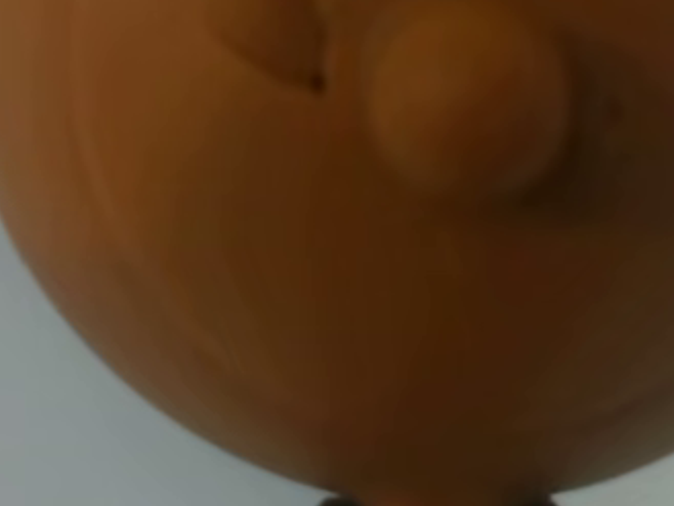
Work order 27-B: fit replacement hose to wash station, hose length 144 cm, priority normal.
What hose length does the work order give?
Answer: The work order gives a hose length of 144 cm.
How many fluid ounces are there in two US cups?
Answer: 16 fluid ounces
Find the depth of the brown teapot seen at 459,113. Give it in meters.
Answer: 0.086 metres
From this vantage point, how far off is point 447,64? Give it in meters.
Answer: 0.086 metres
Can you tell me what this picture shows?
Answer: It is a blurry close-up of a smooth, rounded brown object with a ball-like knob, probably a teapot, against a pale grey background.
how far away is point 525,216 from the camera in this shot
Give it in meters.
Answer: 0.093 metres
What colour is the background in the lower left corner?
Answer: Pale grey
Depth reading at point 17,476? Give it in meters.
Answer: 0.298 metres
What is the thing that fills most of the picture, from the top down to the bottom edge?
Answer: A rounded brown object, probably a teapot
